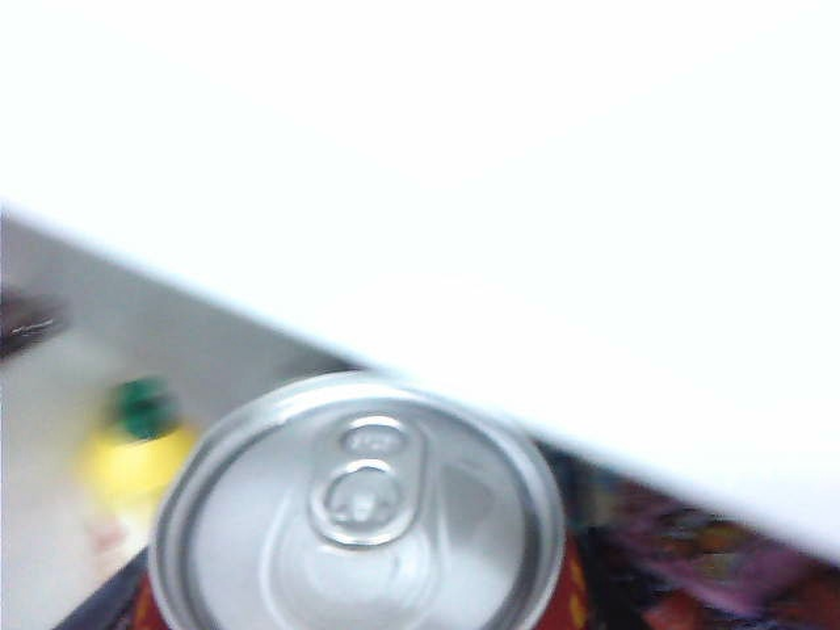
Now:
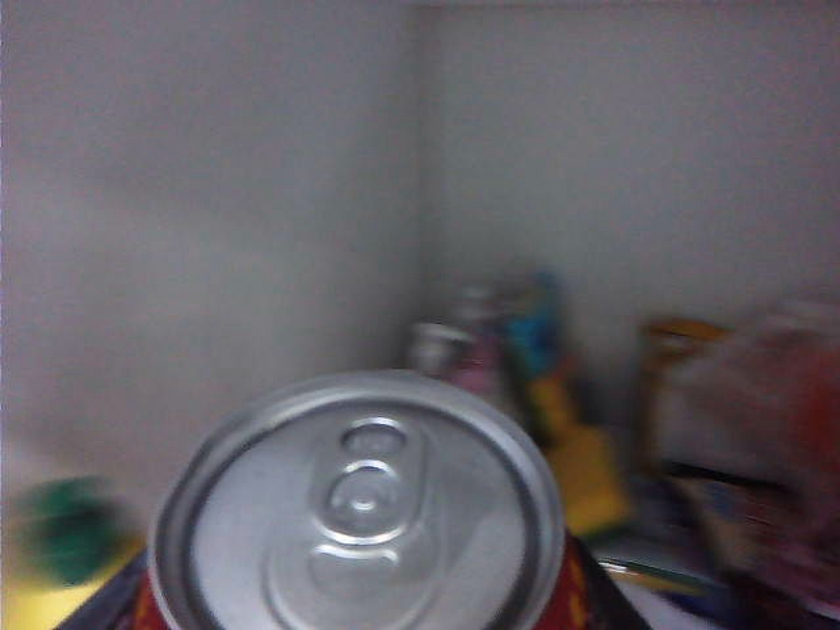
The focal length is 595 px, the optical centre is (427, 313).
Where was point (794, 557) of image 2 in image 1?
[637, 528]
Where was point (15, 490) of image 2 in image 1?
[104, 381]
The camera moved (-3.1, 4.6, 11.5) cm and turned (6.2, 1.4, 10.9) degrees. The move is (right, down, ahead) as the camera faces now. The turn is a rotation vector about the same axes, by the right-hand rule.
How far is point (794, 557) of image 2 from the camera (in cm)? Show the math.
In image 1: (637, 528)
Lens distortion: small
With the camera's turn undone = (637, 528) rotated by (-6.2, -1.4, -10.9) degrees = (674, 557)
Disparity in x = 674 - 794 = -120 px
Pixels from centre = 674 - 427 = 247 px
Depth = (focal length · move right - pixels from centre · move ahead) / disparity = (595 · (-3.1) - 247 · 11.5) / (-120) = (-1844.5 - 2840.5) / (-120) = -4685 / (-120) = 39.0 cm
